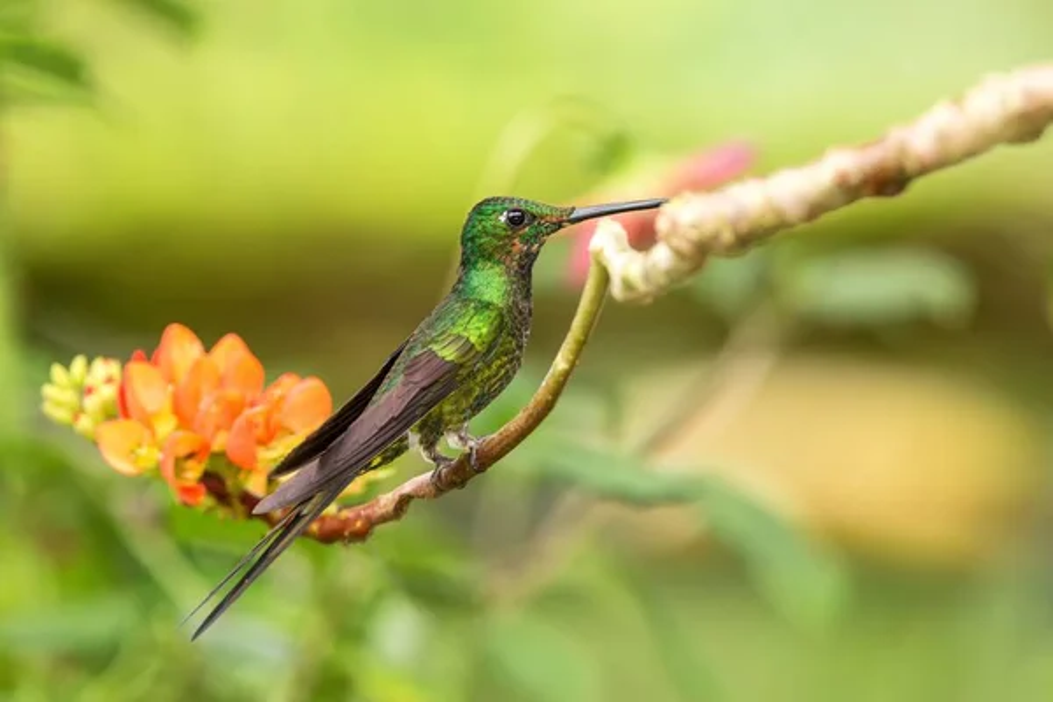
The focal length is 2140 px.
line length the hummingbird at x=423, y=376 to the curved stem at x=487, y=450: 2.2 cm
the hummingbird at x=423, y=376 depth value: 44.3 cm
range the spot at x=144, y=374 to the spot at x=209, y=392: 1.5 cm
